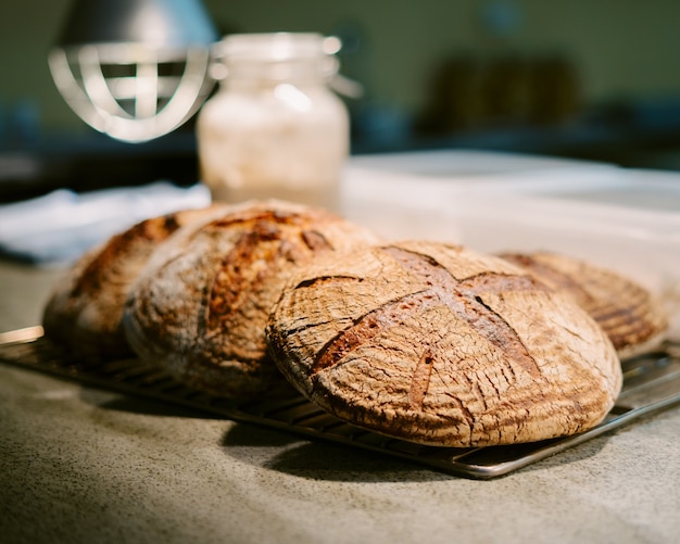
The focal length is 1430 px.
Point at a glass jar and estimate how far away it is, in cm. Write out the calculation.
Pixel: (275, 122)
Opposite edges: (268, 195), (281, 33)
Size in the image = √((281 - 268)² + (195 - 33)²) = 163 px
Actual size ≈ 15.0 cm
Depth = focal length · actual size / size in the image = 1430 · 15.0 / 163 = 131.6 cm
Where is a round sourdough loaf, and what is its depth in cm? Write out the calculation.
Pixel: (442, 349)
Opposite edges: (273, 316), (618, 381)
Size in the image = √((618 - 273)² + (381 - 316)²) = 351 px
Actual size ≈ 22.6 cm
Depth = focal length · actual size / size in the image = 1430 · 22.6 / 351 = 92.1 cm
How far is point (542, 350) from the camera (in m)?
0.922
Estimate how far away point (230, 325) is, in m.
0.990
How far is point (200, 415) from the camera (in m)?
0.998
